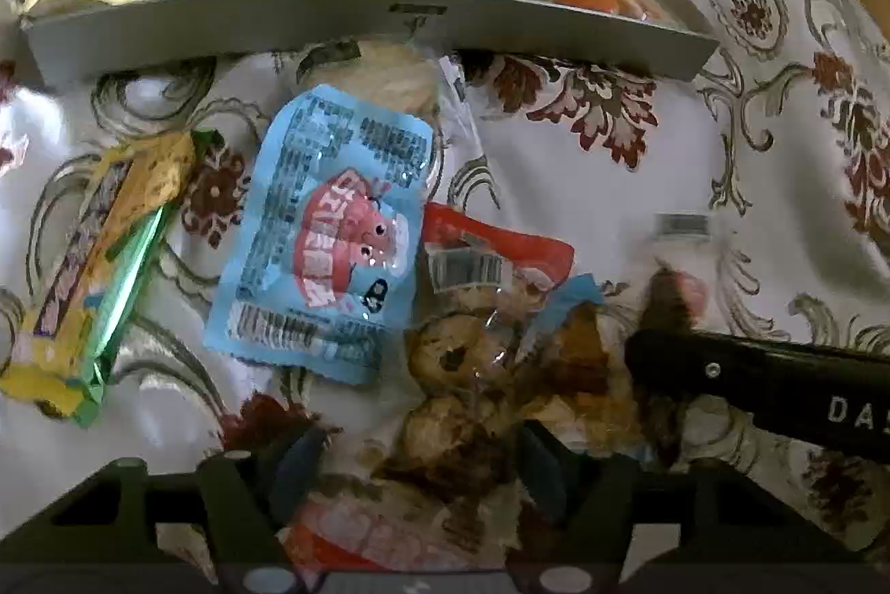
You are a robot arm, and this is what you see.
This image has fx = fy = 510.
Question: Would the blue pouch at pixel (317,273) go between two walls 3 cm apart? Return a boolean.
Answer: false

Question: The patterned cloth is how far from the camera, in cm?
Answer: 20.3 cm

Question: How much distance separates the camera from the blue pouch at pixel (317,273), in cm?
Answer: 15.3 cm

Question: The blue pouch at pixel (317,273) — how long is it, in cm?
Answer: 8.8 cm

